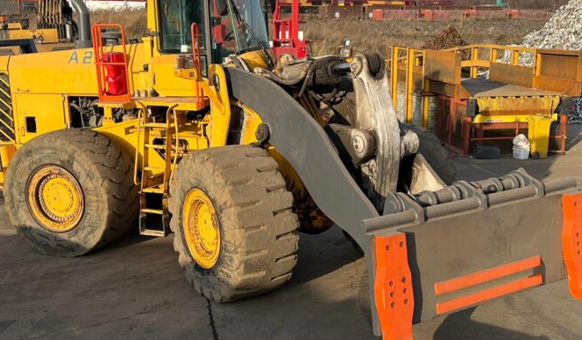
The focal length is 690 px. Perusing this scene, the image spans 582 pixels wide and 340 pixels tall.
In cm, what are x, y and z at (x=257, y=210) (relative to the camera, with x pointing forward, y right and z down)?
(531, -26, 31)

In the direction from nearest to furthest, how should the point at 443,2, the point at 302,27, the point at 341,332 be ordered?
the point at 341,332 → the point at 302,27 → the point at 443,2

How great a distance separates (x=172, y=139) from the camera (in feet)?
22.1

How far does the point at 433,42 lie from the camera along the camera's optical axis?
80.7ft

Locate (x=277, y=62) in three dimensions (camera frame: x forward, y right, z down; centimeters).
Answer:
(694, -13, -107)

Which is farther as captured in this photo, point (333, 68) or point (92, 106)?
point (92, 106)

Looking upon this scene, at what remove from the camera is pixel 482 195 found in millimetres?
4602

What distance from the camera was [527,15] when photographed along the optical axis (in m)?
49.7

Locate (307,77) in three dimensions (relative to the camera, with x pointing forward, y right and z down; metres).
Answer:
(5.88, 0.14, -0.78)

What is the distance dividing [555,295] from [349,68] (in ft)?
8.50

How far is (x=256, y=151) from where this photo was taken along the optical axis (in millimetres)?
5641

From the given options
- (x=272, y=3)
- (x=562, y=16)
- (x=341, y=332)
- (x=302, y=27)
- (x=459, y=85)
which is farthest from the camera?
(x=302, y=27)

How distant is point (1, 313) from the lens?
18.6 ft

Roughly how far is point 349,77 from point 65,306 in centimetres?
320

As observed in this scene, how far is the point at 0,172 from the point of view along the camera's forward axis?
8.19 metres

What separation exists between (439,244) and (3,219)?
6.07 metres

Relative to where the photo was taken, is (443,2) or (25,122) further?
(443,2)

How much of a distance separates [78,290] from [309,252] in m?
2.29

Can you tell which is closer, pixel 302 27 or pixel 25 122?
pixel 25 122

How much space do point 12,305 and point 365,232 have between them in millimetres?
3330

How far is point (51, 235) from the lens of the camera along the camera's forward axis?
23.1 ft

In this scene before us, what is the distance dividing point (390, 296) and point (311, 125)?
5.36 ft

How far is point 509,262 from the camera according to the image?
4725 millimetres
